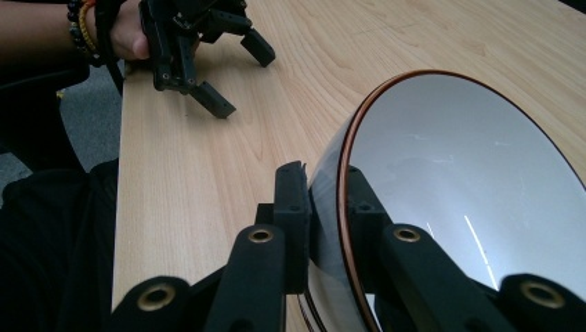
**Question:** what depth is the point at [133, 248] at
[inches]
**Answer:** ~8.8 in.

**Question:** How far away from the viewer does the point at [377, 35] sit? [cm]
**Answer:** ~38.6 cm.

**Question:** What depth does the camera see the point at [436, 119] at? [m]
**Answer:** ~0.130 m.

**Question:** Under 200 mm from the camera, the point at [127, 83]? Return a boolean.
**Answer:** False

